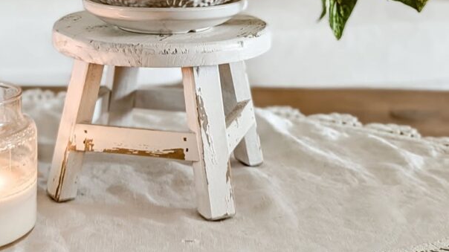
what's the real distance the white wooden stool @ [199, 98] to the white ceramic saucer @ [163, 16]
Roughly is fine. approx 7 cm
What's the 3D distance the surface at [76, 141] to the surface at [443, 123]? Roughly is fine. 37 cm or so.
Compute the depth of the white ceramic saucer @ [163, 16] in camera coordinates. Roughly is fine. Around 84 cm.
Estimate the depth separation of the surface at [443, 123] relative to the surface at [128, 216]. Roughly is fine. 20 cm more distance.
